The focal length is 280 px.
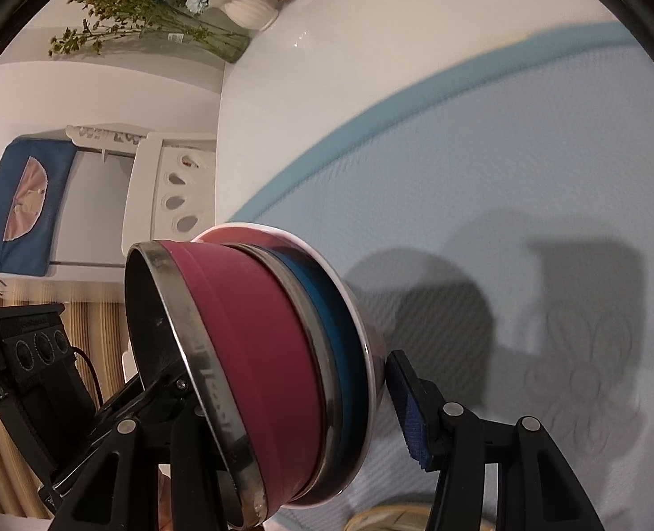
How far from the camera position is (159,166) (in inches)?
18.65

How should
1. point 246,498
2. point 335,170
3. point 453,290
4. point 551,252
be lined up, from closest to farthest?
point 246,498, point 551,252, point 453,290, point 335,170

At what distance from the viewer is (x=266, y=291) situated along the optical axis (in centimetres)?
8.6

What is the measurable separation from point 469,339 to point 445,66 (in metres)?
0.246

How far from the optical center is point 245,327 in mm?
73

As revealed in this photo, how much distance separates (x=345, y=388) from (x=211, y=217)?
1.657ft

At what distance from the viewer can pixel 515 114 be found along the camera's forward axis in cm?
15.3

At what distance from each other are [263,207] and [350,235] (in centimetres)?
15.0

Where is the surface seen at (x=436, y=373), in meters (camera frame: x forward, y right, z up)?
(0.195, 0.088, -0.086)

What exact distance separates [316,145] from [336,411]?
11.06 inches

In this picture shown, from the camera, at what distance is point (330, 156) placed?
0.277 metres

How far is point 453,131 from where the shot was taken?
0.633ft

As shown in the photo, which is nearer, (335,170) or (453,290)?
(453,290)

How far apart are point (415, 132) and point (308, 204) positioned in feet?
0.450

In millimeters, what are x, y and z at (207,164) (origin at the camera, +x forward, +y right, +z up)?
(537, -263, 226)

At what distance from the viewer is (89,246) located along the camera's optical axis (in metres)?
0.627

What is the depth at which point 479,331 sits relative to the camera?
0.176 m

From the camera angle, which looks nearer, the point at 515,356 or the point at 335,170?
the point at 515,356

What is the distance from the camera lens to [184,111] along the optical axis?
1.741ft

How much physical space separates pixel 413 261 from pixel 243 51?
2.055 ft

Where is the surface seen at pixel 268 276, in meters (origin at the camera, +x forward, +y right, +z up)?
(0.092, -0.020, -0.004)

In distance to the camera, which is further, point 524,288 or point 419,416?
point 524,288

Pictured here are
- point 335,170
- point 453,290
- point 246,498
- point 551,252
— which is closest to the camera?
point 246,498
